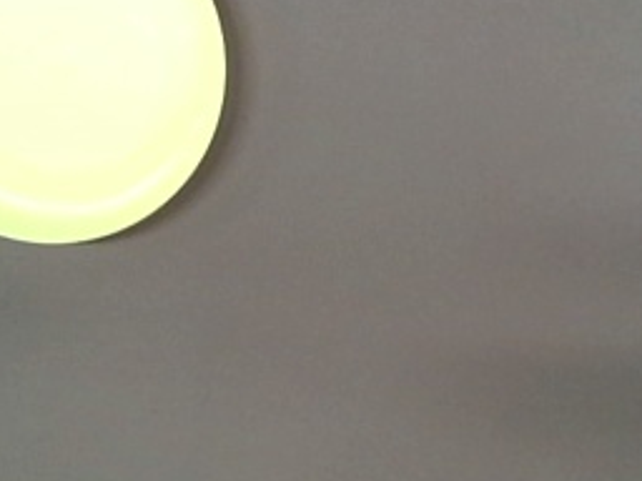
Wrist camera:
Q: How far does the point at (397, 362) lie from the point of view of this shot? I need it in millimetres. Answer in JSON.
A: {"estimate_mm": 535}
Q: Quick one: depth of the point at (53, 121)? I need it in millimetres. Answer in JSON.
A: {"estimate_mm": 511}
Q: What's the range from the camera to the point at (520, 311)? I need it in millimetres. Answer in JSON.
A: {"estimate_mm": 525}
Q: Distance of the point at (445, 409) relative to the point at (226, 66)? I need it in millimetres. Answer in JSON.
A: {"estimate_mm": 221}
Q: Need depth of the point at (445, 409) from the camera. I need it in millimetres. Answer in JSON.
A: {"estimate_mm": 540}
Q: From where this photo was taken, how far away is the point at (211, 131)? I need it in millimetres. Answer in JSON.
A: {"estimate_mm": 497}
Q: Need depth of the point at (226, 66) from the camera. I need it in millimetres. Answer in JSON.
A: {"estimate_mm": 503}
